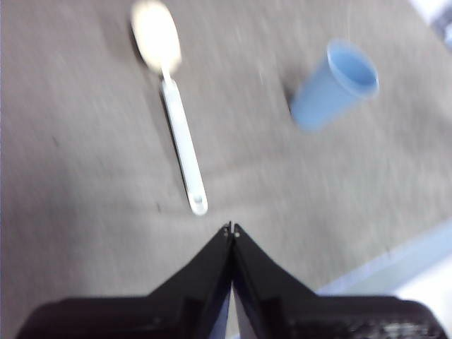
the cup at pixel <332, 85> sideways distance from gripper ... 12.4 cm right
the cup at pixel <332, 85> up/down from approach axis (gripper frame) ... 3.1 cm up
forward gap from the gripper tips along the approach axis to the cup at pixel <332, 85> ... 29.3 cm
